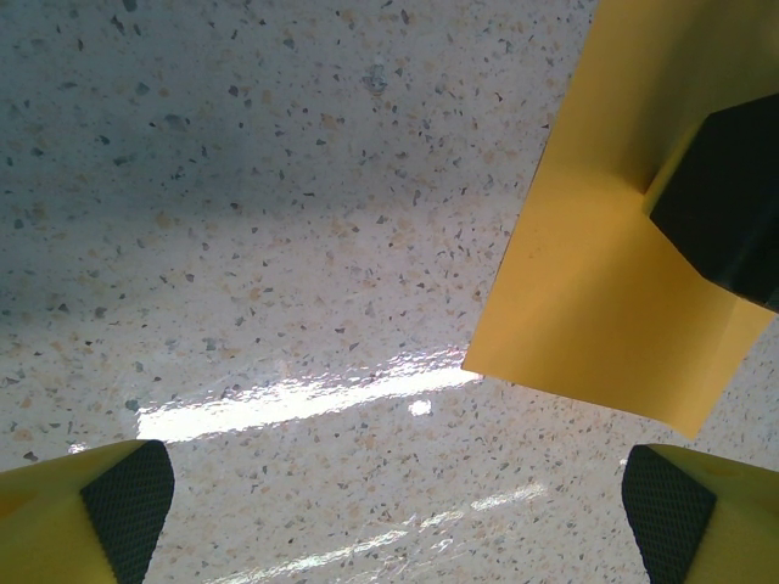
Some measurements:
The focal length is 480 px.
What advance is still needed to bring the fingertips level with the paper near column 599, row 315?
The paper lies ahead of the gripper tips, along the gripper axis, by 10 cm.
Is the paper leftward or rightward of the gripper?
The paper is positioned to the gripper's right.
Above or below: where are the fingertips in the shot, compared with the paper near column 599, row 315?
In the shot, the fingertips are below the paper near column 599, row 315.
